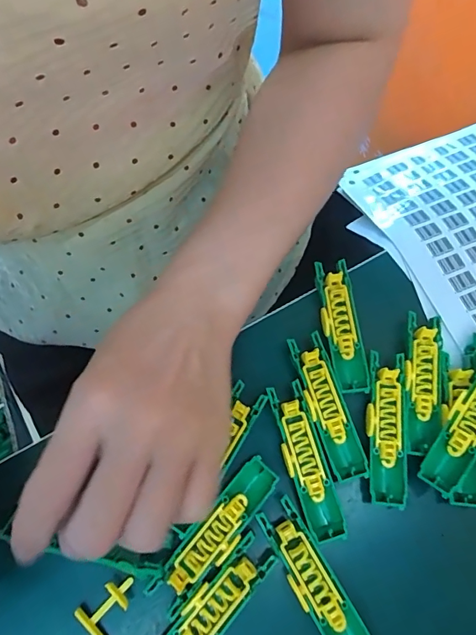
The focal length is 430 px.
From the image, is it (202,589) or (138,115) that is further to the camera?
(138,115)

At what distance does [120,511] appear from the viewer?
0.513ft

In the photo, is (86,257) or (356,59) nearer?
(356,59)

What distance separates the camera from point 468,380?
228mm

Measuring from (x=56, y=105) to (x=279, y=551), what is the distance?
0.233 metres

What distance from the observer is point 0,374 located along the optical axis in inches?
19.97

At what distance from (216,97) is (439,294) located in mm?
183

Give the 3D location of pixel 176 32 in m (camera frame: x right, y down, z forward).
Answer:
(-0.027, -0.126, 0.190)

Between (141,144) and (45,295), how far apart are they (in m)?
0.138

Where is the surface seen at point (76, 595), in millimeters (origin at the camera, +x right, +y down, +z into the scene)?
(-77, 132, 204)

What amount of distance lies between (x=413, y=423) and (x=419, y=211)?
0.143 metres

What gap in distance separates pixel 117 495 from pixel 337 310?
152 mm

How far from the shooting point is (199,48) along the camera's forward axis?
0.221 meters

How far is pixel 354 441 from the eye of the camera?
22.4 cm

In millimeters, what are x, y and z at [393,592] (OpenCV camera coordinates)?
(84, 147, 230)

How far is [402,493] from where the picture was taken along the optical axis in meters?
0.215

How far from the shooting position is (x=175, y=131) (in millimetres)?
255

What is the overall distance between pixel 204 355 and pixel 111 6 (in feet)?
0.454

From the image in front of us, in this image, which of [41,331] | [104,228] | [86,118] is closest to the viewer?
[86,118]

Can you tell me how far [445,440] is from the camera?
21.5 cm

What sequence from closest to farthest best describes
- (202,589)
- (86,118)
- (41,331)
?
(202,589) → (86,118) → (41,331)

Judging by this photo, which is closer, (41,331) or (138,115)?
(138,115)

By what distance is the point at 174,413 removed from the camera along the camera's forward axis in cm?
17.1
